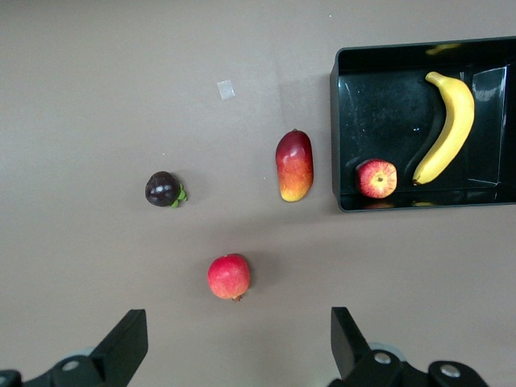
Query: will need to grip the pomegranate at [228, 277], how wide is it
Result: Approx. 7.4 cm
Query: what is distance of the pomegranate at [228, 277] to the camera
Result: Approx. 54.3 cm
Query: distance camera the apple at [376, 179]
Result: Approx. 50.9 cm
